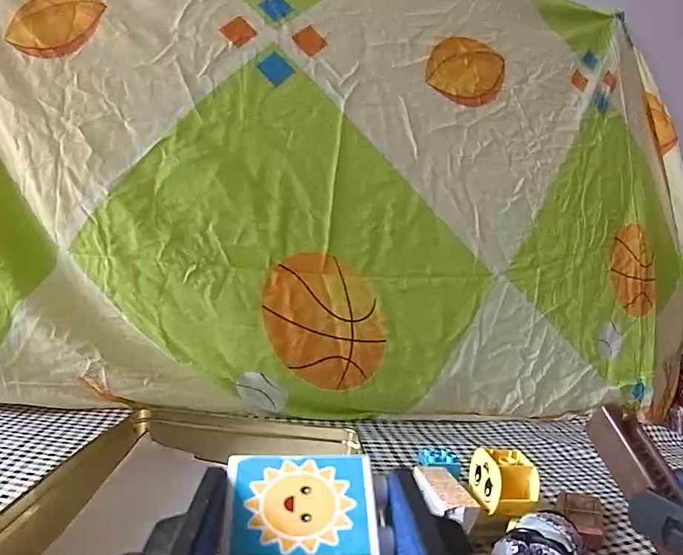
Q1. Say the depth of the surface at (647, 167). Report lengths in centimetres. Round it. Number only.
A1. 70

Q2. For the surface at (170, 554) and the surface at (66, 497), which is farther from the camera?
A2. surface at (66, 497)

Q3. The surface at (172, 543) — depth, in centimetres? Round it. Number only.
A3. 7

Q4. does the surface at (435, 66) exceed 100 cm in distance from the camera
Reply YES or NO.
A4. NO.

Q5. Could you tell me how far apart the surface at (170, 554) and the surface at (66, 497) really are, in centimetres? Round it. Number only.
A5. 22

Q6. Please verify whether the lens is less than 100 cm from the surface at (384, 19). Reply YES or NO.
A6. YES.

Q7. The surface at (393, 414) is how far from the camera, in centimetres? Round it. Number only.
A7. 56

